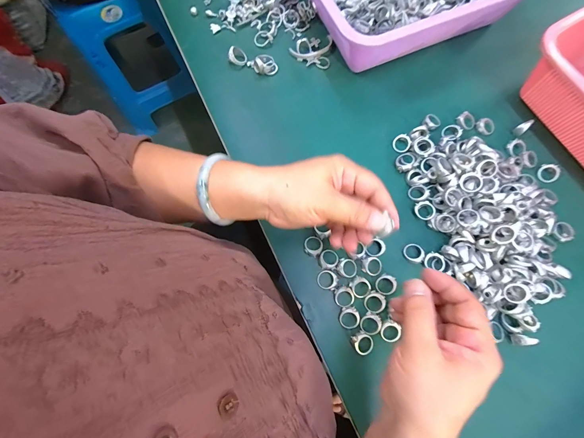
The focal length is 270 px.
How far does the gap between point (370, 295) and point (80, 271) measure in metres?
0.262

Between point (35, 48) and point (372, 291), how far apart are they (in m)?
1.737

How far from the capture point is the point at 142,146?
264mm

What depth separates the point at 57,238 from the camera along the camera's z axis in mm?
146

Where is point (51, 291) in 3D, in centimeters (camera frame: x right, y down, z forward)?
(-11.5, 3.5, 13.0)

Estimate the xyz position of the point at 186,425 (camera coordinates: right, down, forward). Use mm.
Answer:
(-55, 109, 143)

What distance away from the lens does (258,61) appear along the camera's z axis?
0.364 m

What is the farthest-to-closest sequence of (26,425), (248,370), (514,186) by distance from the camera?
1. (514,186)
2. (248,370)
3. (26,425)

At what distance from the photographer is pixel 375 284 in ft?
1.004

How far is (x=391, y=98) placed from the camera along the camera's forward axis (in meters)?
0.374

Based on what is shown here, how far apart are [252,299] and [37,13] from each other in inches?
69.30

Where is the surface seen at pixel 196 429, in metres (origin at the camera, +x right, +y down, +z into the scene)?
(-0.051, 0.112, 0.145)

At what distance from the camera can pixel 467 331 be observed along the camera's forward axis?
191 mm

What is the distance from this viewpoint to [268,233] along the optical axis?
331 millimetres

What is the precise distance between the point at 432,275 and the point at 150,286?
20.6 cm

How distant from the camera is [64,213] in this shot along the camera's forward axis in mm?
157

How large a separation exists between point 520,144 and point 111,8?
1.007m

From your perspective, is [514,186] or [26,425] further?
[514,186]

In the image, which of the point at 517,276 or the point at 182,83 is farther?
the point at 182,83

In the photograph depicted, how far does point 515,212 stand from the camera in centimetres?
29.1

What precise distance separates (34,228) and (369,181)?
221mm

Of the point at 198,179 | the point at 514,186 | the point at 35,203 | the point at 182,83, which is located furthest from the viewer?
the point at 182,83

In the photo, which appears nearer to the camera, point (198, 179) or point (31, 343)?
point (31, 343)
